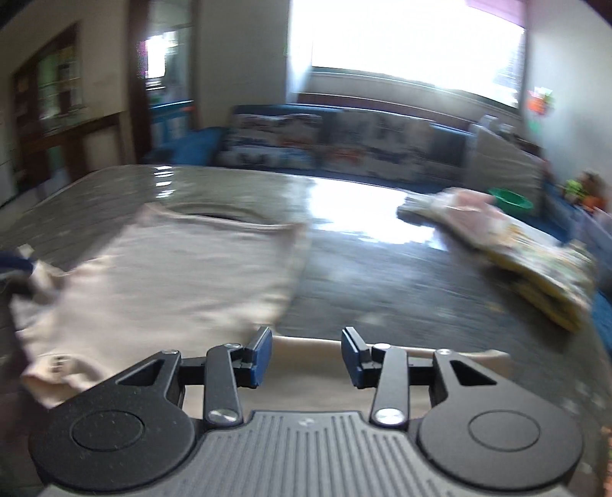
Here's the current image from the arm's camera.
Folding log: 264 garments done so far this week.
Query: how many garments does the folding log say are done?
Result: 264 garments
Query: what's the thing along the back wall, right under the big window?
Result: It's a blue sofa with patterned cushions on it.
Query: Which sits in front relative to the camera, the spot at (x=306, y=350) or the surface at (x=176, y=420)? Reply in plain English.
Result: Of the spot at (x=306, y=350) and the surface at (x=176, y=420), nearest the camera position is the surface at (x=176, y=420).
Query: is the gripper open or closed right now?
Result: The gripper is open, with a gap between its two fingers.
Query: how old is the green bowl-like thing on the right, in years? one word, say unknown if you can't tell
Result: Unknown
